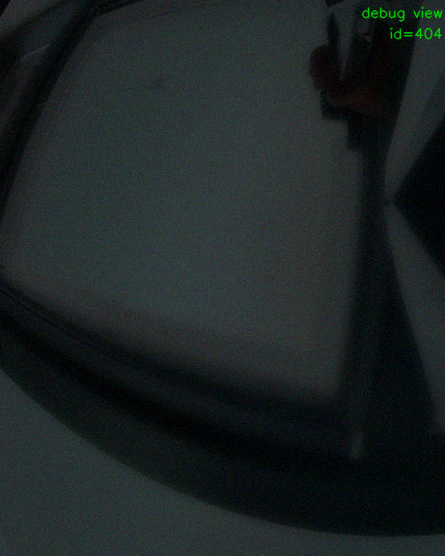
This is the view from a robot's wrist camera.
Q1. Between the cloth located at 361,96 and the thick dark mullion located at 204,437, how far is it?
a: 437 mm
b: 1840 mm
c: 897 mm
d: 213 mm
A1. a: 437 mm

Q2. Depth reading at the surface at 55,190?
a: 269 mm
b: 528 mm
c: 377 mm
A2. b: 528 mm

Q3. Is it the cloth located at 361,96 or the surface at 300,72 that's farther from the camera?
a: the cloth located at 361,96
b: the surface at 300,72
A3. b: the surface at 300,72

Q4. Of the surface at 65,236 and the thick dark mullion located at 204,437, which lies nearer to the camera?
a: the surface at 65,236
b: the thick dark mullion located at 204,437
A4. b: the thick dark mullion located at 204,437

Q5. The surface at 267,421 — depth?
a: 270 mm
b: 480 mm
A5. a: 270 mm

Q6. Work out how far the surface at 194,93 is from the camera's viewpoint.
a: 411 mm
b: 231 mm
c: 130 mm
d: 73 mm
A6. a: 411 mm

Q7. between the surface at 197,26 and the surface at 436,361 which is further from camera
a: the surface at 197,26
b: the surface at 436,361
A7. a: the surface at 197,26

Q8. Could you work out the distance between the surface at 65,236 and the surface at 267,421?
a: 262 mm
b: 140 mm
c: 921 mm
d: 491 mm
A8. d: 491 mm

